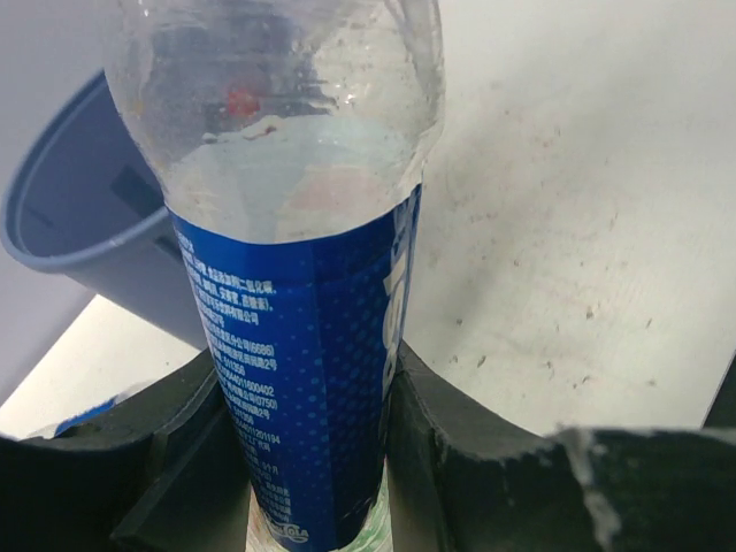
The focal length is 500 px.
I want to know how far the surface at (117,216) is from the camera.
0.418 metres.
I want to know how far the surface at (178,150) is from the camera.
0.074 metres.
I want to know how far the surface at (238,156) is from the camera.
0.073 metres.
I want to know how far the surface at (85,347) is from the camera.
0.645 metres.
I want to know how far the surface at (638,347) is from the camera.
0.396 metres.
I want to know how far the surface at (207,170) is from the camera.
0.073 metres.
